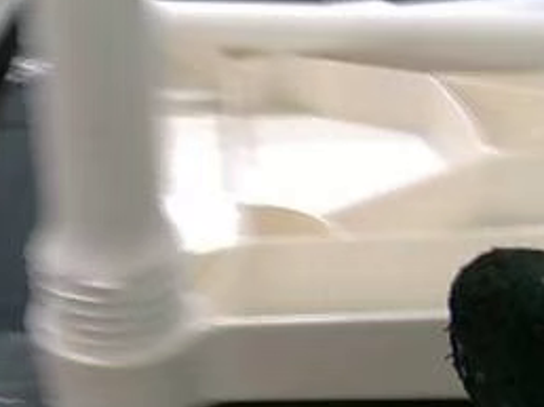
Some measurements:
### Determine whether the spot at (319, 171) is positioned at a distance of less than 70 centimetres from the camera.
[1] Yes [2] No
1

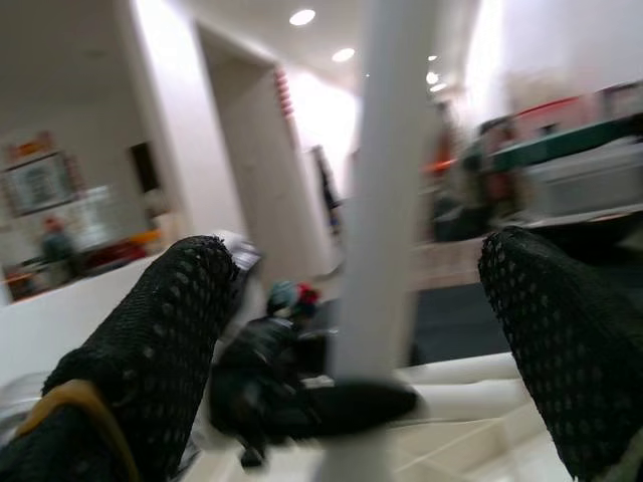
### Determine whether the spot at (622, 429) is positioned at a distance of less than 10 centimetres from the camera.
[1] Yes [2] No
1

